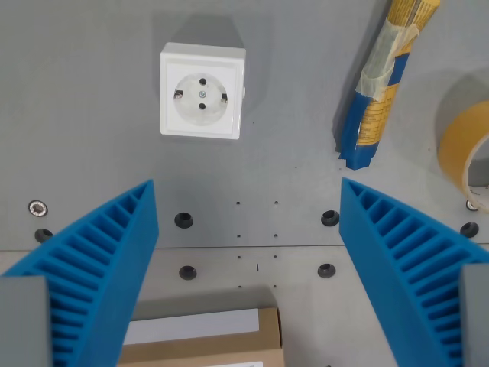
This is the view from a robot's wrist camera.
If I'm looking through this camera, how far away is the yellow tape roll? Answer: Estimated at 38.4 cm.
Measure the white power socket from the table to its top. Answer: I'd say 5.1 cm.
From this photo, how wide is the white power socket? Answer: 6.2 cm or so.
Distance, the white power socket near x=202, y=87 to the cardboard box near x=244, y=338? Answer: Roughly 24.4 cm.
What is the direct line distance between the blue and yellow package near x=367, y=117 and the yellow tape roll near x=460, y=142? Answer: My estimate is 8.4 cm.
